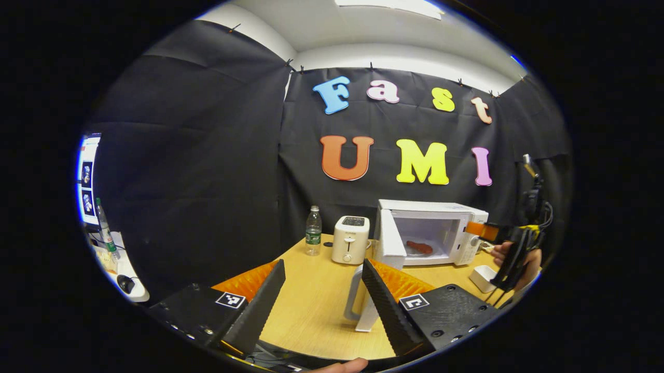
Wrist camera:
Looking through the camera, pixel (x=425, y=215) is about 44.8 centimetres away.
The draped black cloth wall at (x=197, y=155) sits 55.1 centimetres from the camera.
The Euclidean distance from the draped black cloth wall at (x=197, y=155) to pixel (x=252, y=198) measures 38.6 centimetres.
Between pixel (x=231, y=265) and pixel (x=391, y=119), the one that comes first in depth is pixel (x=231, y=265).
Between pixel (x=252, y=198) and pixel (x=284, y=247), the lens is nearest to pixel (x=252, y=198).
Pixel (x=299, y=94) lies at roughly 97.2 centimetres from the camera.
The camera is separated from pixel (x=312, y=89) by 97.0 centimetres.
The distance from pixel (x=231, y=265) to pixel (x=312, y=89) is 135.9 centimetres.
